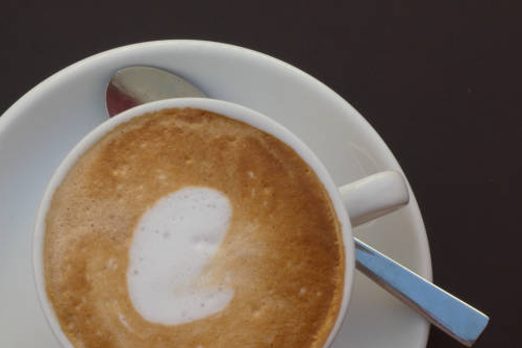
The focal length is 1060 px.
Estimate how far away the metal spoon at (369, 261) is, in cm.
33.7
